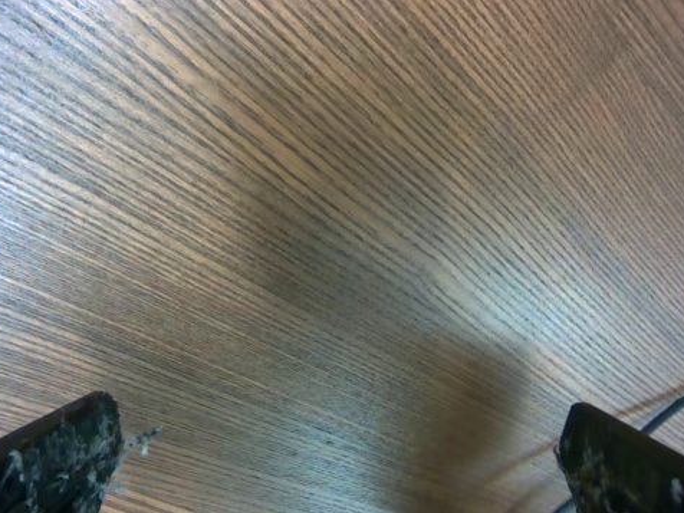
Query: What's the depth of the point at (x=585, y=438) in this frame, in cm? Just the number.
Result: 8.7
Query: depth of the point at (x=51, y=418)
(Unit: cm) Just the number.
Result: 7.8
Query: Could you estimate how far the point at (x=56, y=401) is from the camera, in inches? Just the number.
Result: 5.7
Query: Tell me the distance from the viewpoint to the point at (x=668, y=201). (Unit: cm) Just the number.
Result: 17.1
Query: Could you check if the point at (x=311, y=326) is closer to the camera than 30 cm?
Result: Yes.
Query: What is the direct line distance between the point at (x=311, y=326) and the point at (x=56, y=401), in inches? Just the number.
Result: 3.2
